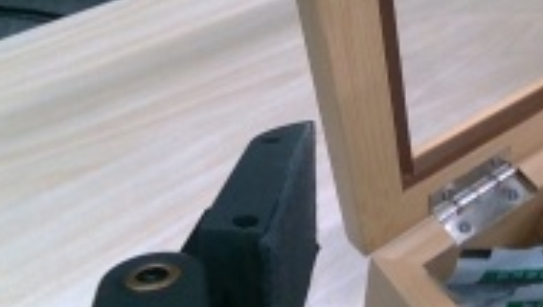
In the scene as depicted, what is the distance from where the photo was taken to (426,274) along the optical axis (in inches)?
7.62

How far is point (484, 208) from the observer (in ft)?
0.683

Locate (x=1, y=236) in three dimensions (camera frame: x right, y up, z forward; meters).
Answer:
(-0.118, -0.037, 0.305)

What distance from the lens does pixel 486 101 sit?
0.681 feet

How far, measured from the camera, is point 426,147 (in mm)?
202

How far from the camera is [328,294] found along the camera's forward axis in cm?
27.3

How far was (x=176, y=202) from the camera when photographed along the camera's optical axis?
31.0 cm

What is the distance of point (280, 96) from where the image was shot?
0.347 meters

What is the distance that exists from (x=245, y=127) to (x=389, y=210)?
0.491ft

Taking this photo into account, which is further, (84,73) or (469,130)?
(84,73)

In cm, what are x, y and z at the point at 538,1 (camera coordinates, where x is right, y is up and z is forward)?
(9.1, 5.2, 20.1)

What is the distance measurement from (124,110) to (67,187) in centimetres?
5.3

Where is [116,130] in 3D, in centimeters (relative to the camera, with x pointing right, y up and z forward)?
(-7.7, 1.2, 34.0)

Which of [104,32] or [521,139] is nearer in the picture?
[521,139]

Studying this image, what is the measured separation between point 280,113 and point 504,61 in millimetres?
154

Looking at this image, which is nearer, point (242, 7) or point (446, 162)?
point (446, 162)

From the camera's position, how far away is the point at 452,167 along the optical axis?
0.670 feet

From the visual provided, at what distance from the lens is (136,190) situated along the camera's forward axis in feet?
1.035

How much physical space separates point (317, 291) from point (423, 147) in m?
0.100

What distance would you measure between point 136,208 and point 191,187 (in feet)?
0.086

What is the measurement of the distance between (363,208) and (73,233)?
16.2 cm

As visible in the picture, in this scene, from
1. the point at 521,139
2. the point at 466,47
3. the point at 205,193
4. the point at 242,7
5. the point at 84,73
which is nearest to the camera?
the point at 466,47

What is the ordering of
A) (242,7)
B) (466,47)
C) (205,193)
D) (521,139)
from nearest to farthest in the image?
(466,47) → (521,139) → (205,193) → (242,7)
